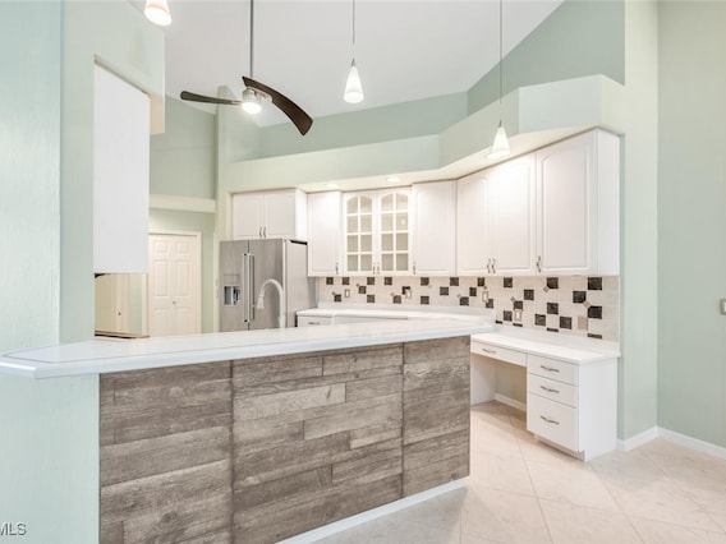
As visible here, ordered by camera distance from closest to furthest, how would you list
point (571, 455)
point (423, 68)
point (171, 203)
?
point (571, 455)
point (423, 68)
point (171, 203)

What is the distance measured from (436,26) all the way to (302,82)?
172 cm

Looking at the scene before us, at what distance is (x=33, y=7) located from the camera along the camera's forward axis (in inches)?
62.0

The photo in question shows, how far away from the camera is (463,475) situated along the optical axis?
2.23 metres

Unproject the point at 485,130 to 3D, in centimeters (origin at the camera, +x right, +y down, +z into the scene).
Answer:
(102, -119, 305)

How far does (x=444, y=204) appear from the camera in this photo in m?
4.00

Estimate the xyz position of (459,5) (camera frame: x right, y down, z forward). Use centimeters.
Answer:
(84, -235, 319)

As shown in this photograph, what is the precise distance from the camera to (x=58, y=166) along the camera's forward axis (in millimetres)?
1529

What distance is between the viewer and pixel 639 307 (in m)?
2.94

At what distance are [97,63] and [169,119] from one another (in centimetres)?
319

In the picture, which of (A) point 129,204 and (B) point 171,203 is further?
(B) point 171,203

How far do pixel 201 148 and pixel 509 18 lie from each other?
3871 mm

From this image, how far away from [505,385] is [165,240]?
5.22 metres

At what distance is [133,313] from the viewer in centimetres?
520

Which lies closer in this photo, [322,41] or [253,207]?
[322,41]

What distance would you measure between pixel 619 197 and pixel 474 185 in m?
1.24

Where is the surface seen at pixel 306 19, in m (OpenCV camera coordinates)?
(-0.55, -2.38, 3.34)

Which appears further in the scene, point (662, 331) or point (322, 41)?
point (322, 41)

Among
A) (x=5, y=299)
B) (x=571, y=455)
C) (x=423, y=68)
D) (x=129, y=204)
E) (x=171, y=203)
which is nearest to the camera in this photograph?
(x=5, y=299)

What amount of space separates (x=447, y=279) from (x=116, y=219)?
3.43 m

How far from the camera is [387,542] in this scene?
177 centimetres

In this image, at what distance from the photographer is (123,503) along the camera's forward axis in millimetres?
1332

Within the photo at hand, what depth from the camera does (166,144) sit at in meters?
4.51
